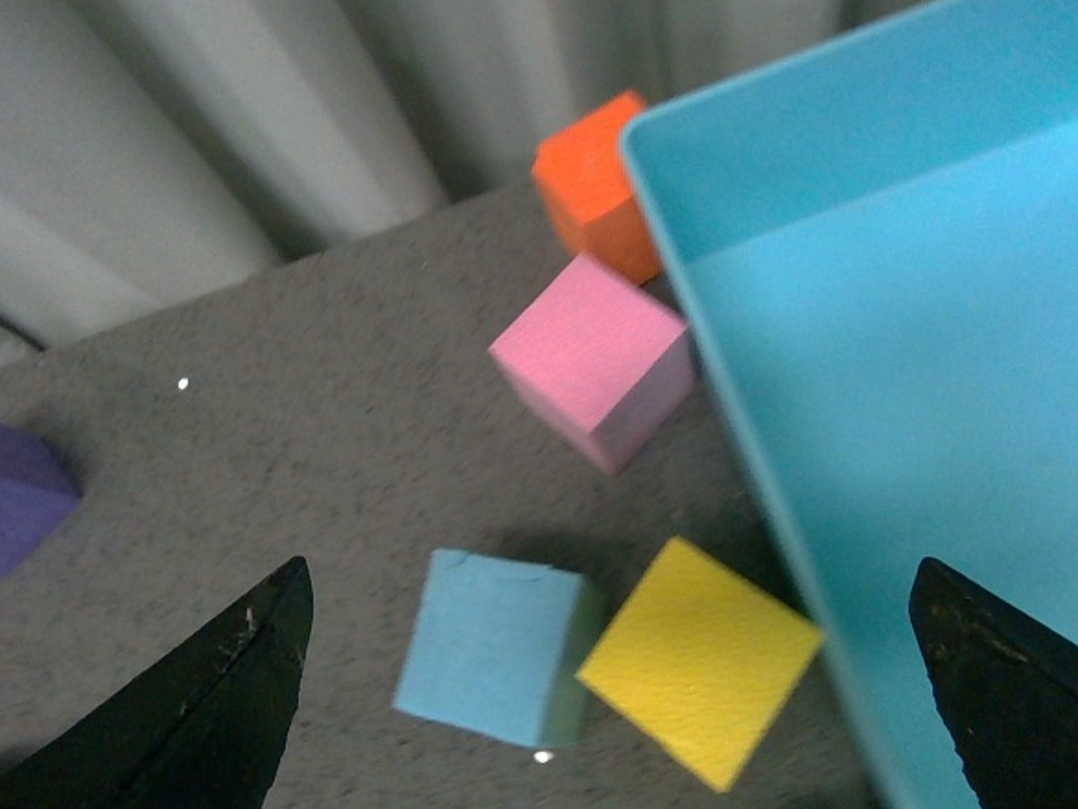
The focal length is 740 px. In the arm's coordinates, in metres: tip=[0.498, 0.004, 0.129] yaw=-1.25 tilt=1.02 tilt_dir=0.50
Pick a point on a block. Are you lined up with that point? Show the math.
Block: at (701, 660)
Spot straight below the gripper: (690, 697)
Gap right in the picture ≈ 0.004 m
Gap up in the picture ≈ 0.011 m
Picture right, in the arm's axes = (cos(yaw), sin(yaw)) = (cos(-1.25), sin(-1.25)) = (0.315, -0.949)
Picture up, in the arm's axes = (-sin(yaw), cos(yaw)) = (0.949, 0.315)
Move = gap right × picture right + gap up × picture up = 0.004 × (0.315, -0.949) + 0.011 × (0.949, 0.315) = (0.012, 0.000) m
Target = tip + move = (0.498, 0.004) + (0.012, 0.000) = (0.510, 0.004) m
Length of the move = √(0.012² + 0.000²) = 0.012 m
Lined up (within 0.02 m)? 0.012 < 0.02, so yes
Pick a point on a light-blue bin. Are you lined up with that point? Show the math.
Light-blue bin: at (885, 211)
Spot straight below the gripper: (690, 697)
Gap right in the picture ≈ 0.107 m
Gap up in the picture ≈ 0.227 m
Picture right, in the arm's axes = (cos(yaw), sin(yaw)) = (cos(-1.25), sin(-1.25)) = (0.315, -0.949)
Picture up, in the arm's axes = (-sin(yaw), cos(yaw)) = (0.949, 0.315)
Move = gap right × picture right + gap up × picture up = 0.107 × (0.315, -0.949) + 0.227 × (0.949, 0.315) = (0.249, -0.030) m
Target = tip + move = (0.498, 0.004) + (0.249, -0.030) = (0.747, -0.026) m
Length of the move = √(0.249² + (-0.030)²) = 0.251 m
Lined up (within 0.02 m)? 0.251 ≥ 0.02, so no
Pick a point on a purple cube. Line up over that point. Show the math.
Purple cube: at (8, 491)
Spot straight below the gripper: (690, 697)
Gap right in the picture ≈ -0.338 m
Gap up in the picture ≈ 0.104 m
Picture right, in the arm's axes = (cos(yaw), sin(yaw)) = (cos(-1.25), sin(-1.25)) = (0.315, -0.949)
Picture up, in the arm's axes = (-sin(yaw), cos(yaw)) = (0.949, 0.315)
Move = gap right × picture right + gap up × picture up = -0.338 × (0.315, -0.949) + 0.104 × (0.949, 0.315) = (-0.008, 0.354) m
Target = tip + move = (0.498, 0.004) + (-0.008, 0.354) = (0.490, 0.358) m
Length of the move = √((-0.008)² + 0.354²) = 0.354 m
Lined up before moving (within 0.02 m)? 0.354 ≥ 0.02, so no
